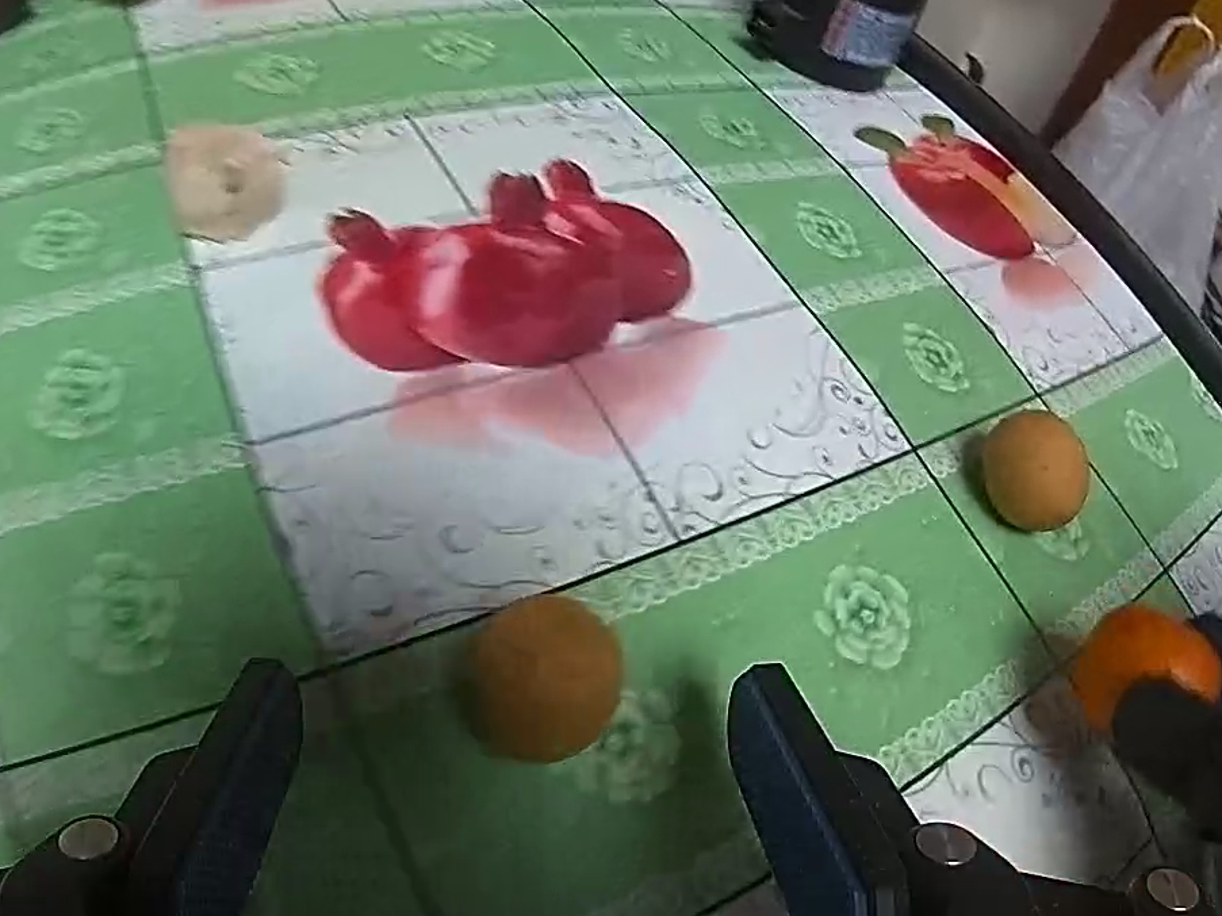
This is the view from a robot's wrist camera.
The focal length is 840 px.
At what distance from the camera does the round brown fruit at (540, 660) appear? Roughly 11.7 centimetres
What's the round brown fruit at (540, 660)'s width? Roughly 2.2 centimetres
